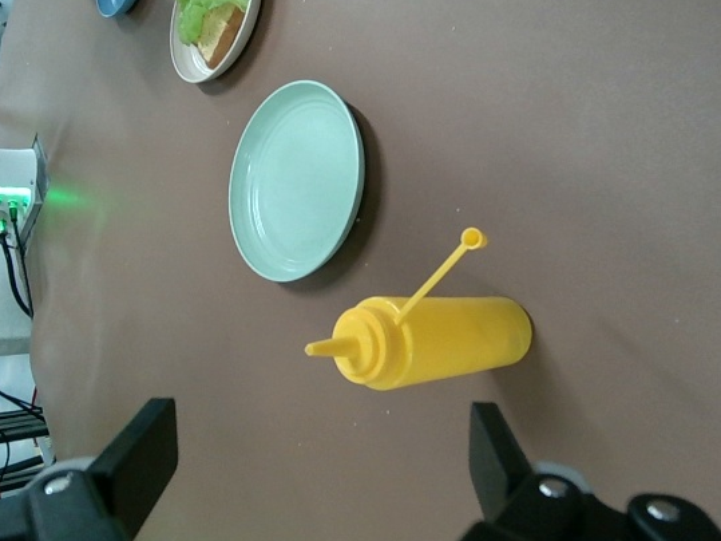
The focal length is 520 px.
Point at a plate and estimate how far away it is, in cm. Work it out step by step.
Position in the image: (297, 173)
Edge pixels: (268, 277), (325, 86)
Size in the image = √((325 − 268)² + (277 − 86)²) = 199 px
Real size ≈ 19.4 cm
Distance from the camera = focal length × real size ÷ size in the image = 520 × 19.4 ÷ 199 = 50.7 cm
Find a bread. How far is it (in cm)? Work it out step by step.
Position in the image: (222, 22)
Edge pixels: (206, 60), (229, 5)
Size in the image = √((229 − 206)² + (60 − 5)²) = 60 px
Real size ≈ 7.4 cm
Distance from the camera = focal length × real size ÷ size in the image = 520 × 7.4 ÷ 60 = 64.1 cm
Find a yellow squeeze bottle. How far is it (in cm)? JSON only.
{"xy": [392, 343], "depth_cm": 25.0}
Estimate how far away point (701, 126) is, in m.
0.294
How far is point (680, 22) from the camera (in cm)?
30.8
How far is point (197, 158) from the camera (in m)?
0.686
